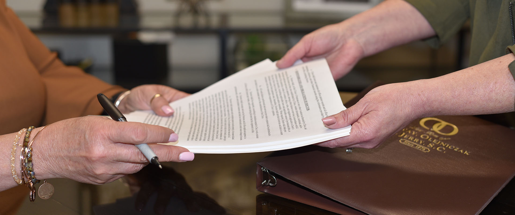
Q: Before I go further, how long is the beaded bracelet at pixel x=30, y=169?
A: 7.5 cm
